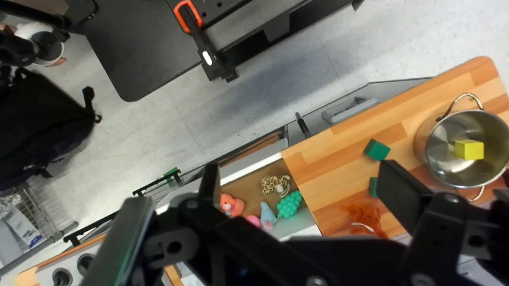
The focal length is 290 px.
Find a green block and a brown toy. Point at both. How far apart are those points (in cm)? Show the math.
Green block: pixel (377, 150), depth ~ 53.2 cm
Brown toy: pixel (364, 213), depth ~ 54.8 cm
Offset across the image ~ 12.0 cm
Depth offset = 54.8 - 53.2 = 1.6 cm
Distance = sqrt(offset across the image**2 + depth offset**2) = sqrt(12.0**2 + 1.6**2) = 12.1 cm
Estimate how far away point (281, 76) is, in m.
1.09
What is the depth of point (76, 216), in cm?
129.3
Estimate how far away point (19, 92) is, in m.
1.06
